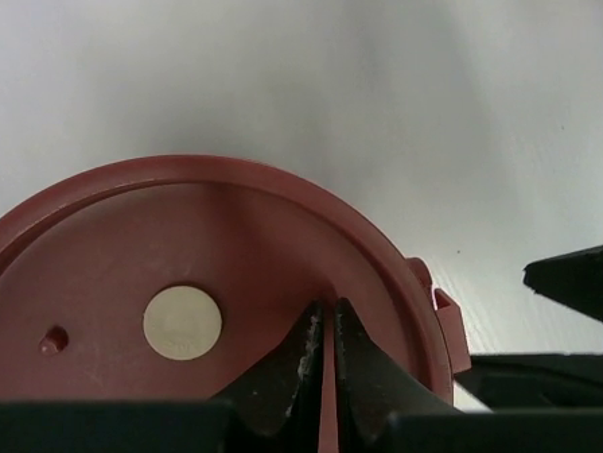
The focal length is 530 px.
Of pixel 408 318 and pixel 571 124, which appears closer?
pixel 408 318

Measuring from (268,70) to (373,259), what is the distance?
0.180m

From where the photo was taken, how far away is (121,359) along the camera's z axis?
144 mm

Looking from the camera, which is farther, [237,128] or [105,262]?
[237,128]

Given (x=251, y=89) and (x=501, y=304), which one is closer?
(x=251, y=89)

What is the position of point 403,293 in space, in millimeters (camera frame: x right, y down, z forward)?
(28, 18, 142)

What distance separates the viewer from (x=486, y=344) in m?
0.324

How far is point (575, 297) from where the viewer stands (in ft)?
0.669

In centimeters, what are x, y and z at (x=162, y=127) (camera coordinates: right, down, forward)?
(-7.5, -5.3, 28.9)

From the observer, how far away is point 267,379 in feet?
0.289

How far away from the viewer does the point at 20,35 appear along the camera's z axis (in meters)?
0.278

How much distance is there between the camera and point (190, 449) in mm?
35

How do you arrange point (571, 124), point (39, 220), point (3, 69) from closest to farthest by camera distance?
point (39, 220), point (3, 69), point (571, 124)

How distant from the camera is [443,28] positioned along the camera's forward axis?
29.6 cm

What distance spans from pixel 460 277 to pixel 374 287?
0.187m

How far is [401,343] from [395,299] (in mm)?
13

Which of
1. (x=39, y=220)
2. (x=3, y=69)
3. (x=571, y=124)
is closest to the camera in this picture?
(x=39, y=220)

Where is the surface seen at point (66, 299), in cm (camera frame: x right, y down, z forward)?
(-6.2, 1.9, 14.1)

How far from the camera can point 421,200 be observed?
30.8 centimetres

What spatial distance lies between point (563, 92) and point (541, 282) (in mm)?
151

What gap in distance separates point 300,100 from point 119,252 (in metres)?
0.179

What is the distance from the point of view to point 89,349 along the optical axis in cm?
14.3

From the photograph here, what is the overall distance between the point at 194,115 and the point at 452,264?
172 mm
